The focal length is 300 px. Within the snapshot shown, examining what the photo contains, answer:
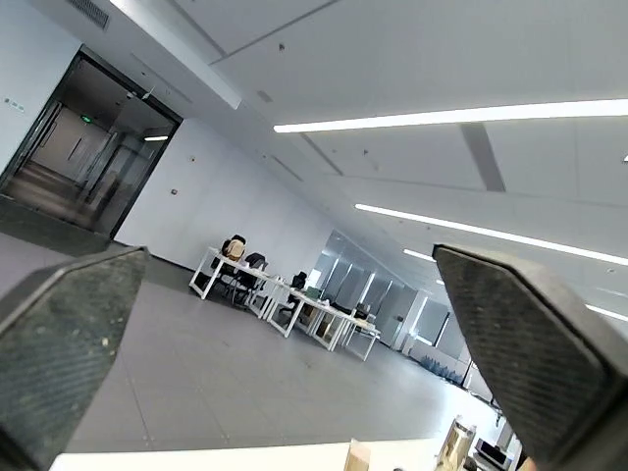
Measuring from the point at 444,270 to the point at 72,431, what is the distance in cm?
9.7

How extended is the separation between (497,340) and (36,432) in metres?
0.09

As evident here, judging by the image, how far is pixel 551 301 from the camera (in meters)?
0.05

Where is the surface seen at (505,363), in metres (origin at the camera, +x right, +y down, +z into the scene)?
(0.041, 0.025, 0.062)

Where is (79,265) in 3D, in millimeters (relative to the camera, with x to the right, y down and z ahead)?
(-48, 4, 62)

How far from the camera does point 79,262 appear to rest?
63mm

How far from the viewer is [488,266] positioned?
69 millimetres

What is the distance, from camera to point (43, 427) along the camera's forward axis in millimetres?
52

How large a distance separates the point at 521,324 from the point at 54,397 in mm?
89

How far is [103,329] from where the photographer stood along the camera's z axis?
7.1 centimetres

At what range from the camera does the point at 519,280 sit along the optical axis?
6.1 cm

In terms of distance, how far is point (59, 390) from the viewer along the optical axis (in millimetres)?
56

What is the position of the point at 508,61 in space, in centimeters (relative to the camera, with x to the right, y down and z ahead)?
(111.2, -102.2, 164.8)

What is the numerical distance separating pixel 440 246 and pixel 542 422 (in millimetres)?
50

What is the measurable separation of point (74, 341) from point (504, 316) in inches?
3.50

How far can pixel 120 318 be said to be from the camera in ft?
0.26

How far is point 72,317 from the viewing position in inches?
2.38
